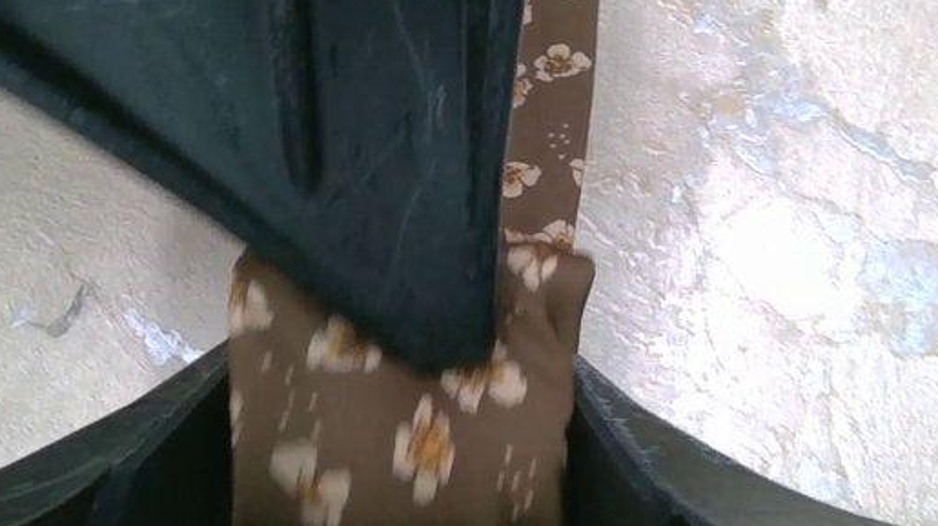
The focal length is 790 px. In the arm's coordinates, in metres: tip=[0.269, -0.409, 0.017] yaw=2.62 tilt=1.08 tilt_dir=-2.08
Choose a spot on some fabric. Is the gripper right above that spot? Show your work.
Fabric: pixel (396, 463)
Where the gripper would land: (397, 358)
Offset right in the picture ≈ 0.002 m
Offset up in the picture ≈ -0.017 m
Picture right, in the arm's axes = (cos(yaw), sin(yaw)) = (cos(2.62), sin(2.62)) = (-0.867, 0.498)
Picture up, in the arm's axes = (-sin(yaw), cos(yaw)) = (-0.498, -0.867)
Move = offset right · picture right + offset up · picture up = 0.002 · (-0.867, 0.498) + (-0.017) · (-0.498, -0.867) = (0.007, 0.016) m
Goal = tip + move = (0.269, -0.409) + (0.007, 0.016) = (0.276, -0.393) m
Distance to move = √(0.007² + 0.016²) = 0.017 m
Lined up (within 0.02 m)? 0.017 < 0.02, so yes
